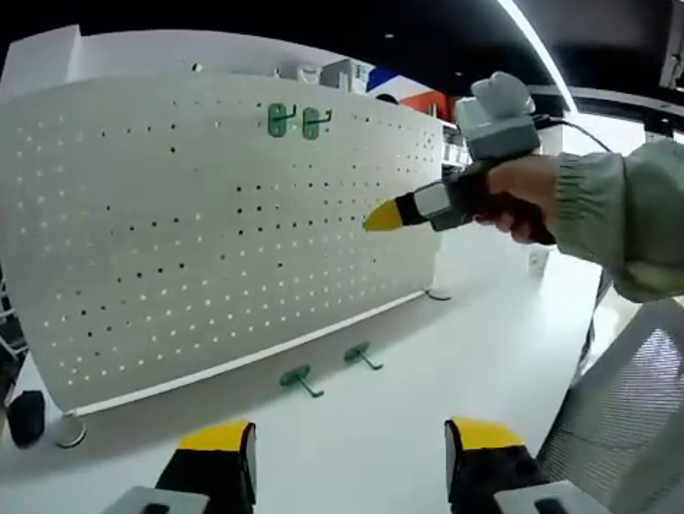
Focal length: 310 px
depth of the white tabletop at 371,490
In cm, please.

20.6 cm.

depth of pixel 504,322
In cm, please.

50.2 cm.

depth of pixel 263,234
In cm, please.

37.4 cm.

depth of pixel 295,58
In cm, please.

280.4 cm.

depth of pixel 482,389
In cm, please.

33.2 cm.

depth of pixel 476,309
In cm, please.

56.1 cm.

